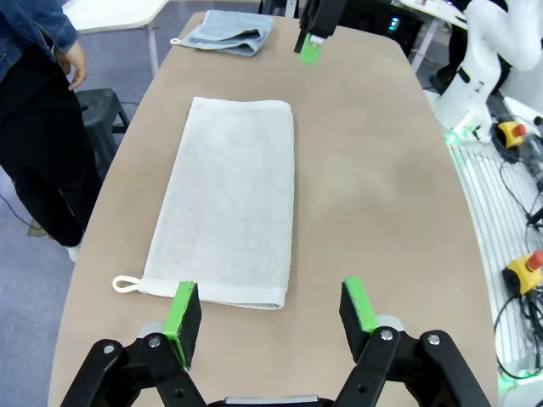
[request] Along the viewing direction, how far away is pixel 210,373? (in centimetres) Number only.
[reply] 29.8
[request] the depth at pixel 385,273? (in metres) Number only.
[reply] 0.387
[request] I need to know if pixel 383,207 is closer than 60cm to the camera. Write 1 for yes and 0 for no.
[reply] 1
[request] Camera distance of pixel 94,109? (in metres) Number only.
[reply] 1.151
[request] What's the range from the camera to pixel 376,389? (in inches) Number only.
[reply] 2.9
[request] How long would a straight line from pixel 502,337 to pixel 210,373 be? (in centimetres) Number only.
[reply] 59.6
